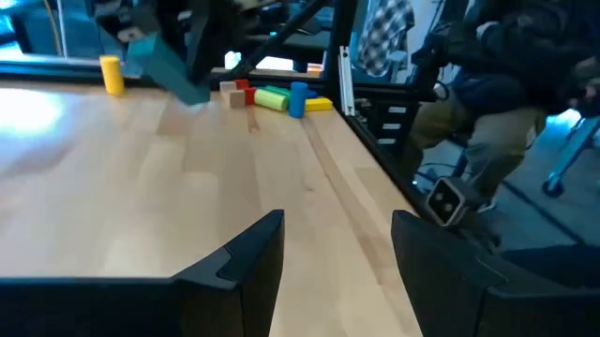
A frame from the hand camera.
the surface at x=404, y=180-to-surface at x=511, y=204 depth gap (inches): 54.8
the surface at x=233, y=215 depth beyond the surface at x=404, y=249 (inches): 9.0
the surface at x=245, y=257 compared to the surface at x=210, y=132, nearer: surface at x=245, y=257
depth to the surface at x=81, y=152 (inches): 15.0
